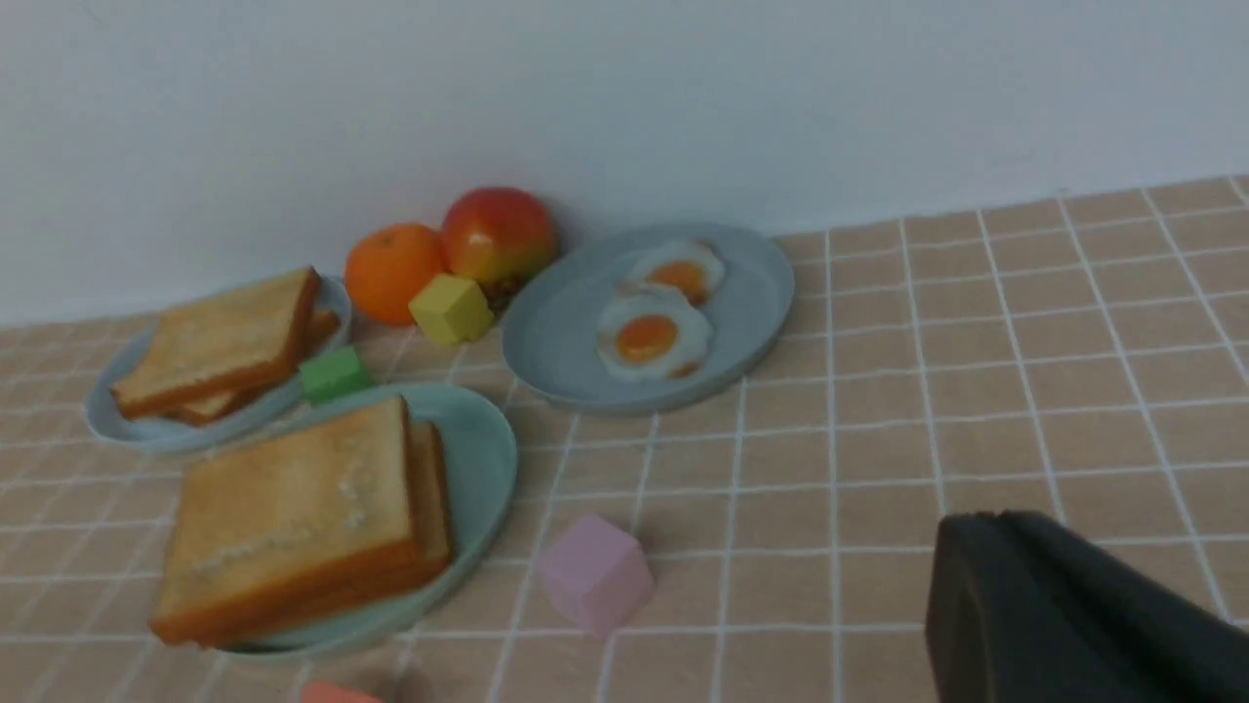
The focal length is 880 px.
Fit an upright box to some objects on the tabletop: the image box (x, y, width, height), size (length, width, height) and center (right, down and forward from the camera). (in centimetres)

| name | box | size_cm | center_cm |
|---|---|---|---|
| purple block | [538, 515, 116, 123] | [3.9, 3.2, 3.4] | [-1.2, 10.3, 38.7] |

